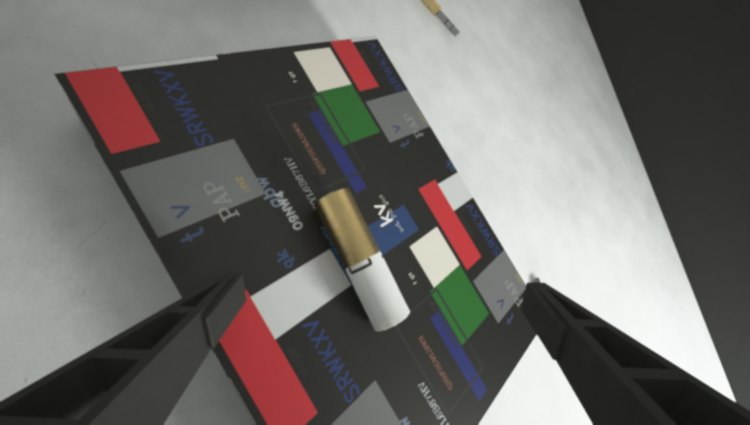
how much do we shift the wrist sideways to center the fingers on the box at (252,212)
Roughly is fine. Spell it out. Left fifty-eight millimetres
Is 200 millimetres more than the distance from the fingertips to the plug? Nope
on the wrist cam picture how far up or down is the box from where the fingers aim
Roughly is fine. Spell it out. Up eighteen millimetres
How much farther forward along the tool axis is the box than the fingertips? Roughly is fine. Spell it out. Thirty-one millimetres
distance left right from fingers to point (423,163)? Roughly is fine. Spell it out. Right twenty-five millimetres
